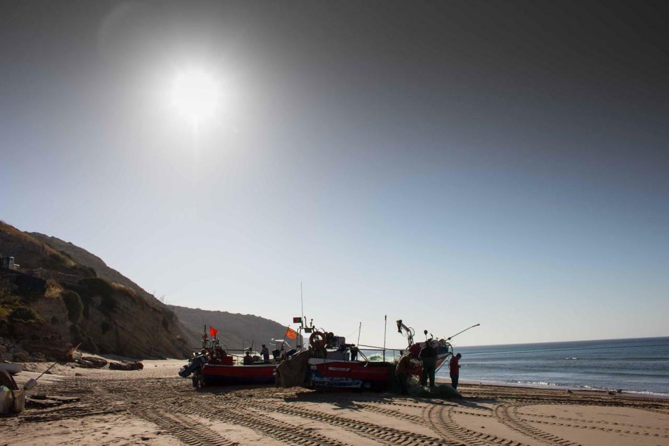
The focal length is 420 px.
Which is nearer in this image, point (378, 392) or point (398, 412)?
point (398, 412)

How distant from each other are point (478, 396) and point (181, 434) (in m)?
11.5

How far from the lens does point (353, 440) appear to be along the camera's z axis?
7.48 m

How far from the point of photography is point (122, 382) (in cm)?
1938

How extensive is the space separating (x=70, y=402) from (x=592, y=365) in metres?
56.6

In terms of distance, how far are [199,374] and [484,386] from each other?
52.0 ft

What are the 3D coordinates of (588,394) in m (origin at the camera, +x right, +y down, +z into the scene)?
(12.10, 8.17, 19.78)

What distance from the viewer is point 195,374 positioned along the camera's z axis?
19.0 m

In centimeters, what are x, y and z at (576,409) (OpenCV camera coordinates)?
(709, 547, 1217)

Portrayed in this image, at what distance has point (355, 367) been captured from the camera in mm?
15484

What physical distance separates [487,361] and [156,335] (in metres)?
62.7

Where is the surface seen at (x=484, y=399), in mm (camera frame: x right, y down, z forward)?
(5139, 6045, 14242)

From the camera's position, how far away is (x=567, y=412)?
37.9ft

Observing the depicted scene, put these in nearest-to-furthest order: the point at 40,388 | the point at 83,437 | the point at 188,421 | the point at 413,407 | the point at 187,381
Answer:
the point at 83,437, the point at 188,421, the point at 413,407, the point at 40,388, the point at 187,381

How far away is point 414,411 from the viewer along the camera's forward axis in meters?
10.7

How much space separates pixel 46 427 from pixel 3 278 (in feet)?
87.4

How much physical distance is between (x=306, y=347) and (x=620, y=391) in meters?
18.1

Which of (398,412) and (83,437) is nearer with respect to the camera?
(83,437)

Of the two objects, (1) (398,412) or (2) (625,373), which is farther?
(2) (625,373)

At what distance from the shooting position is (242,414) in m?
10.4

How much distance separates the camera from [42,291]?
30.3 meters

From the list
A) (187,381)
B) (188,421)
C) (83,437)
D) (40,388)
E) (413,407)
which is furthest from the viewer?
(187,381)
